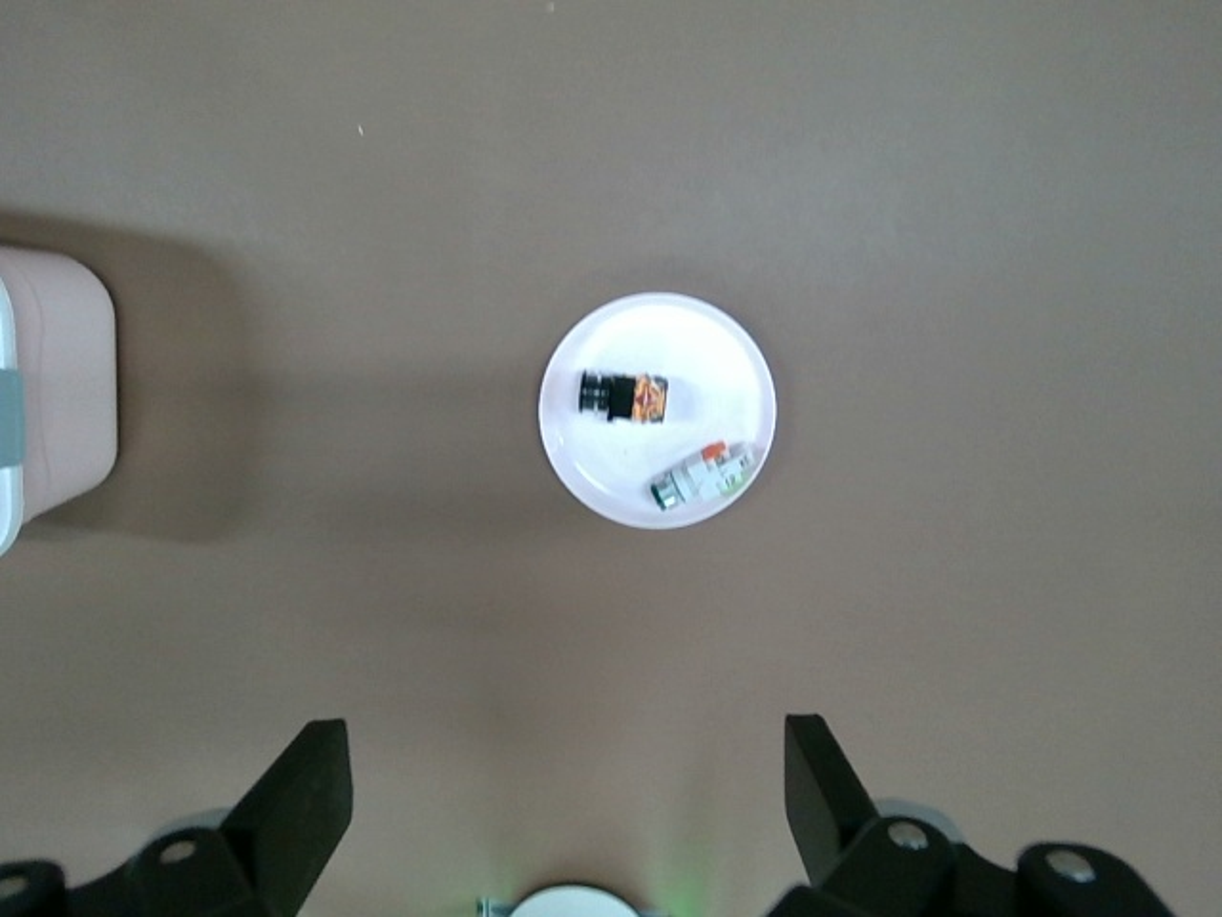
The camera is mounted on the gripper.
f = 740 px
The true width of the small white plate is 186 millimetres.
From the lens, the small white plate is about 576 millimetres away.
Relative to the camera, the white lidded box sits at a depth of 517 millimetres.
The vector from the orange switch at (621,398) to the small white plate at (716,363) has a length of 80 millimetres.
